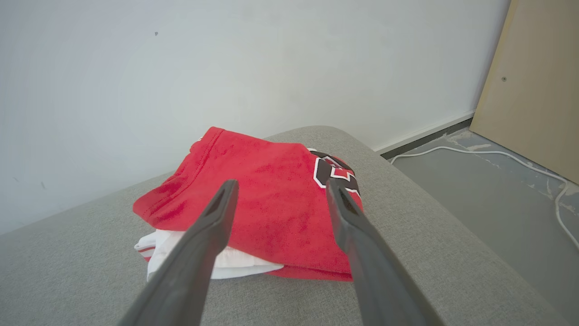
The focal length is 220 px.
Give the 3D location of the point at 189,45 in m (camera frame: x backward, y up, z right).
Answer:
(-0.412, 0.255, -0.188)

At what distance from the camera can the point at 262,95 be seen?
1.630 ft

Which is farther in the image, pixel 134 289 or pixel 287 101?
pixel 287 101

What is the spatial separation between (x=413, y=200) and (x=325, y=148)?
0.523ft

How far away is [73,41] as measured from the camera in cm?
35.8

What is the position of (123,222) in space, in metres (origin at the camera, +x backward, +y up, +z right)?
(-0.298, -0.058, -0.227)

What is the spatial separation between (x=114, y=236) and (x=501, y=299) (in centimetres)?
40.6

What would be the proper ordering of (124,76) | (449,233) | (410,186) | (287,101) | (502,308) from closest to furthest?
(502,308), (449,233), (410,186), (124,76), (287,101)

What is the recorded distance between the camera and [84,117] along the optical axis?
1.381ft

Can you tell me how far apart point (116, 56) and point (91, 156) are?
8.49 inches

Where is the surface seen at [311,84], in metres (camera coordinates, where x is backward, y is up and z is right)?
(-0.525, 0.227, 0.052)

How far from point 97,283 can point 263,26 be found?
18.95 inches

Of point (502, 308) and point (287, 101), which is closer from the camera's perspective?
point (502, 308)

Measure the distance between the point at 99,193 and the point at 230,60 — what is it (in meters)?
0.421

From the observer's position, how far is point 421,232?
21.5 centimetres

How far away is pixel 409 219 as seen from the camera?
22.9cm

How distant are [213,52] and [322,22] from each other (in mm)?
233

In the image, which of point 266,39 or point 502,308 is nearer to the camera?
point 502,308

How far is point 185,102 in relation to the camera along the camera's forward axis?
1.511 feet

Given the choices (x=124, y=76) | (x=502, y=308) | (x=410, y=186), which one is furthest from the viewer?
(x=124, y=76)

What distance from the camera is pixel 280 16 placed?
1.402 ft

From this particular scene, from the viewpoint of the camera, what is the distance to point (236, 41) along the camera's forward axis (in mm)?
429

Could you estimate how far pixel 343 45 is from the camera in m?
0.499
